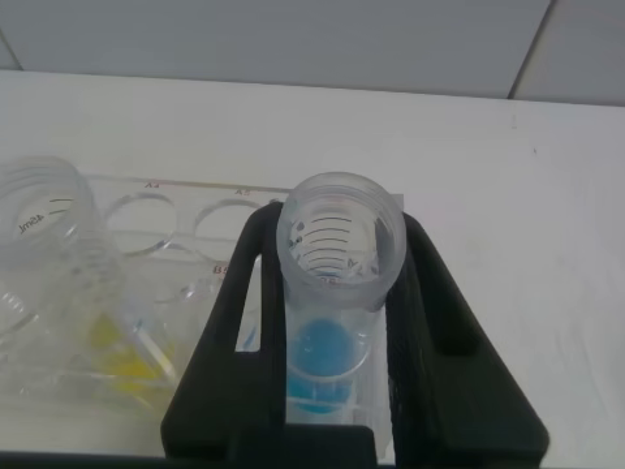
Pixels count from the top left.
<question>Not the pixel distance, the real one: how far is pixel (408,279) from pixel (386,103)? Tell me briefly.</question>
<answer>The segment joining pixel (408,279) and pixel (386,103) has a length of 252 millimetres.</answer>
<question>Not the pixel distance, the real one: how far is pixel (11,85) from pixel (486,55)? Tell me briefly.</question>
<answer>The segment joining pixel (11,85) and pixel (486,55) has a length of 373 millimetres.</answer>
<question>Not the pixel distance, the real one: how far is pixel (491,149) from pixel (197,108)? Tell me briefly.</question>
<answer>The segment joining pixel (491,149) and pixel (197,108) has a length of 215 millimetres.</answer>
